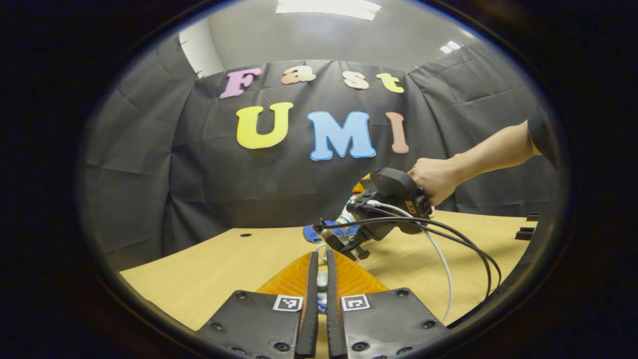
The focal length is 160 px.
Operator: The point at (219, 119): less than 50 in from camera? Yes or no?
Robot: Yes
Operator: Depth estimate for the point at (416, 242), please. No need to be exact.
Robot: 17 in
Operator: Between the point at (243, 250) and the point at (280, 204), how far is it? No need to be exact.
Robot: 15 in
Operator: how far apart the point at (416, 242) and the point at (428, 129)
No need to be exact.
Robot: 36 in
Operator: Can you tell how much farther the camera is from the point at (280, 204) than from the point at (419, 200)? No need to be exact.
Robot: 24 in
Operator: Please estimate how far the point at (419, 200) lies from the point at (219, 119). No need to be exact.
Robot: 42 in
